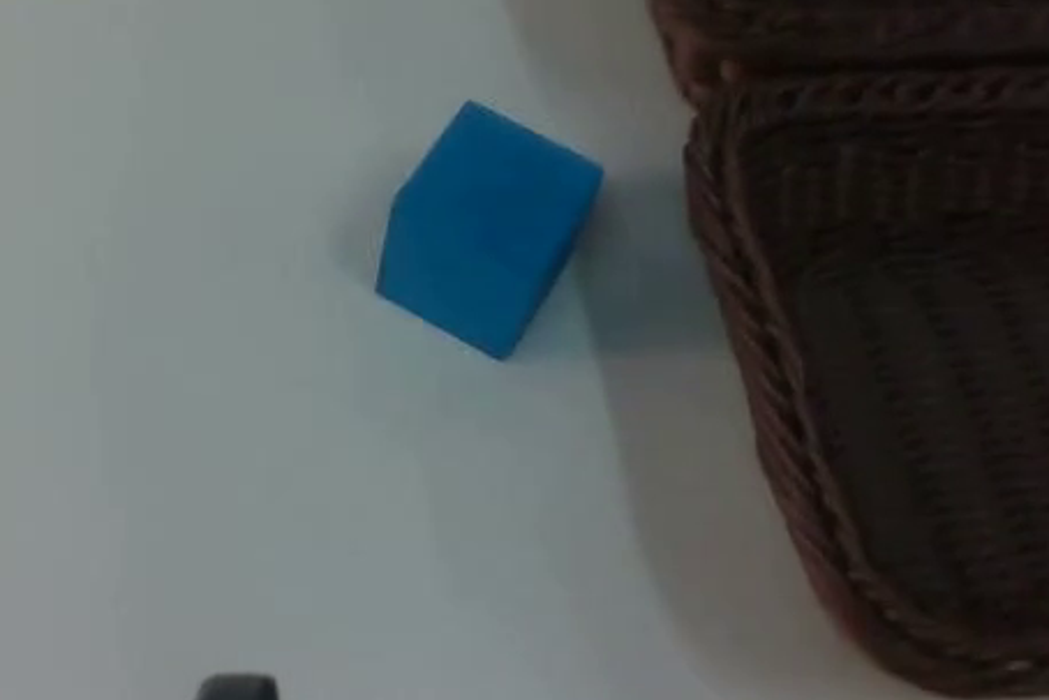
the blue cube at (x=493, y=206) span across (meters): 0.05
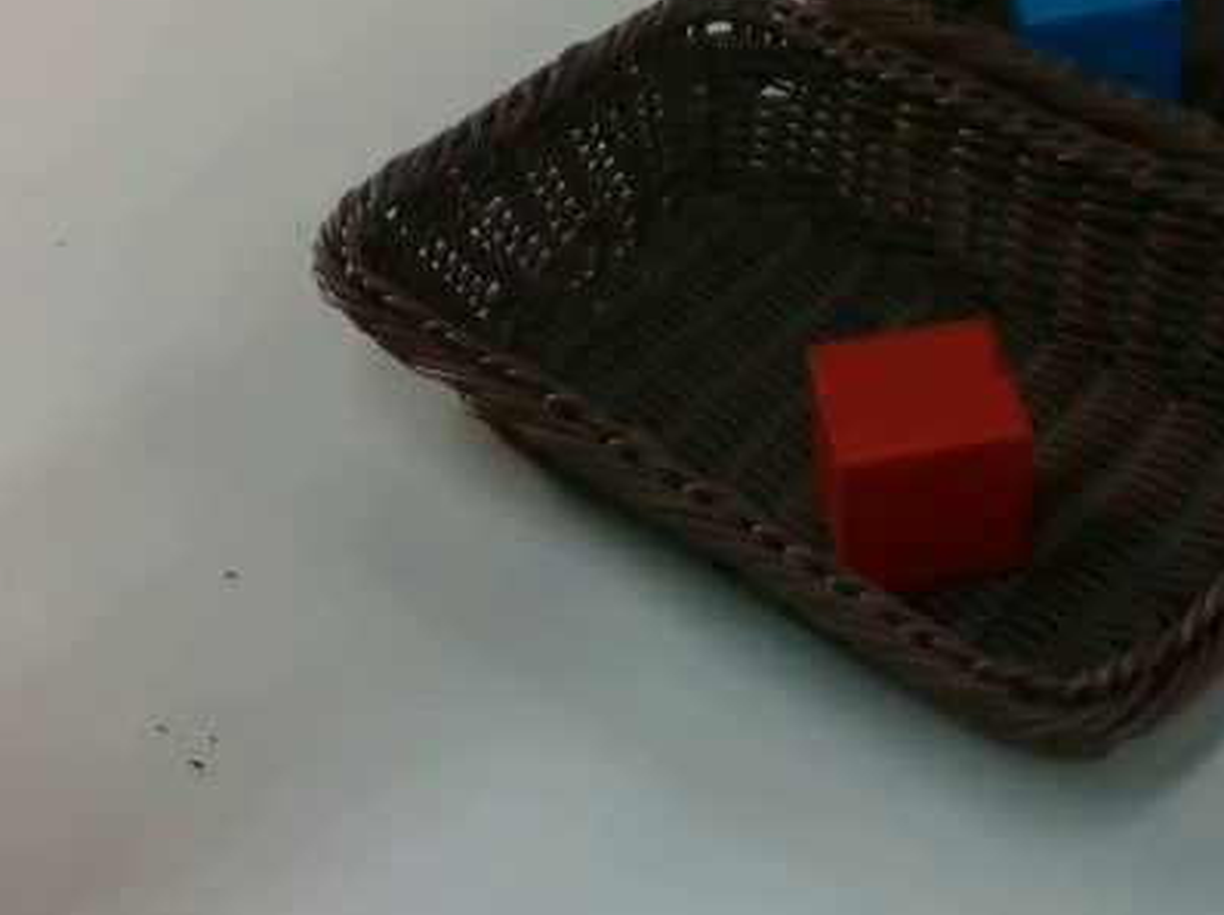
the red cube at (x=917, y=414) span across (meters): 0.05
